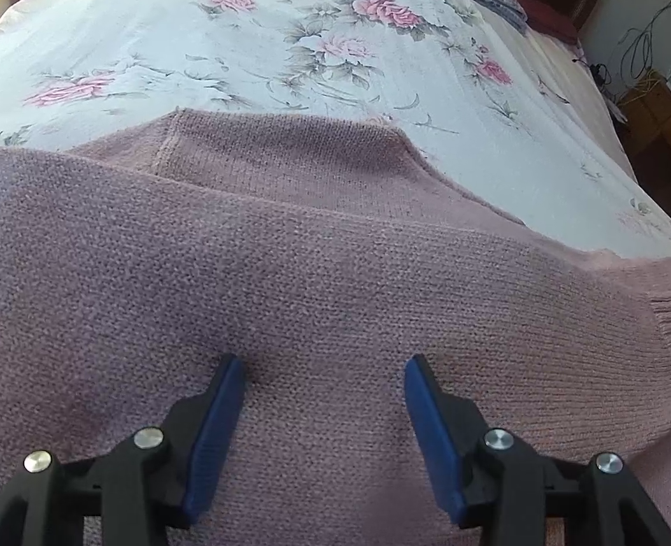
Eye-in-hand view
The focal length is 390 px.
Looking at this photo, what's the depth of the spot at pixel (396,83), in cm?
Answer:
Approximately 54.5cm.
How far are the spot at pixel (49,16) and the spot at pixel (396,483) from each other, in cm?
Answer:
Approximately 72.1cm.
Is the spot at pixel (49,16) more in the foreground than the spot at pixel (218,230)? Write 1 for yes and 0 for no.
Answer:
0
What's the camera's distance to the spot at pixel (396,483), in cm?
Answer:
Approximately 11.4cm.
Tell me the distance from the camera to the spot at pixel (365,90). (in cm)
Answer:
Approximately 51.1cm.
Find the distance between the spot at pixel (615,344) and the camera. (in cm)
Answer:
Approximately 16.8cm.
